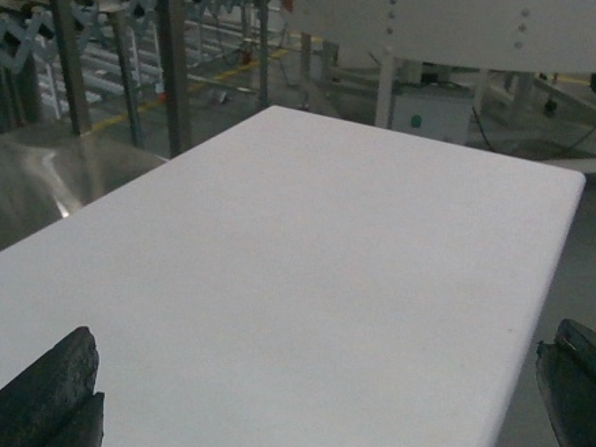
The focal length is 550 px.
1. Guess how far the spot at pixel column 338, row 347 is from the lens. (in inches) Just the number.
17.9
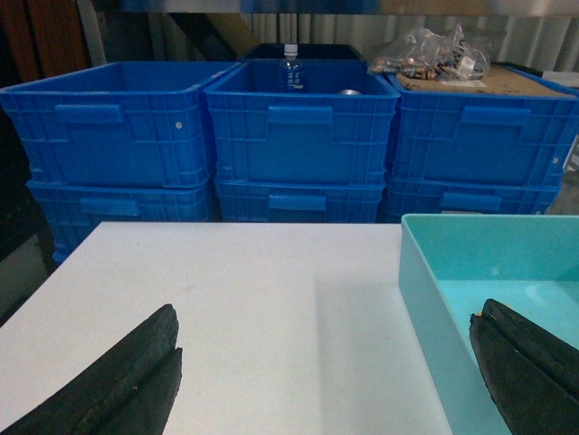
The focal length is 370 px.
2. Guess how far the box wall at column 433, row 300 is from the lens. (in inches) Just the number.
13.4
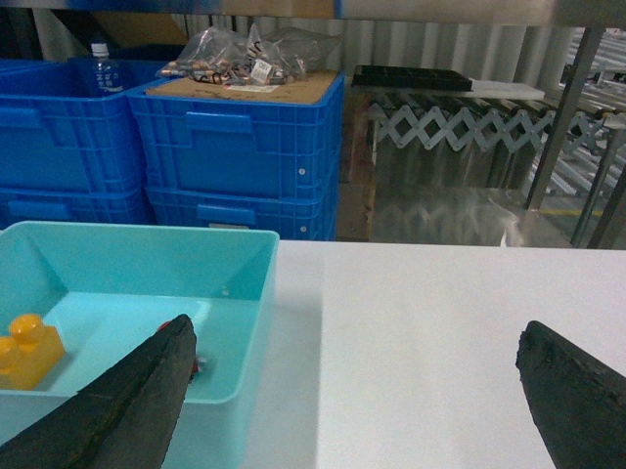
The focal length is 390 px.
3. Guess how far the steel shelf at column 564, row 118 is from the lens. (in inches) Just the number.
48.3
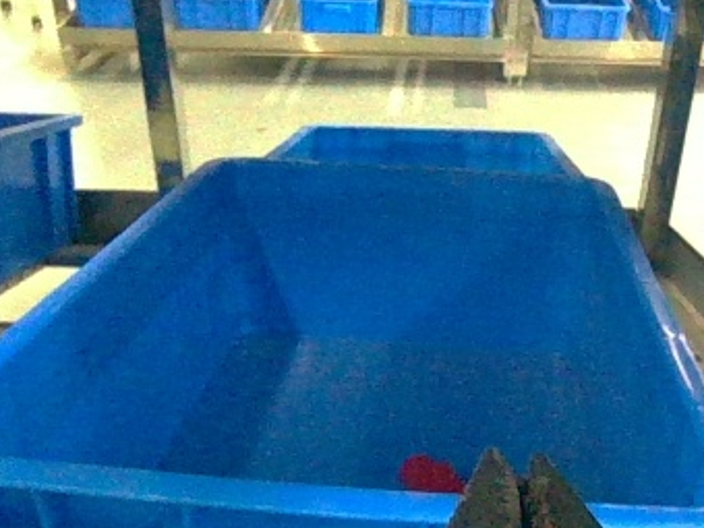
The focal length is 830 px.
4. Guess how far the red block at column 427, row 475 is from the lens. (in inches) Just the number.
20.0
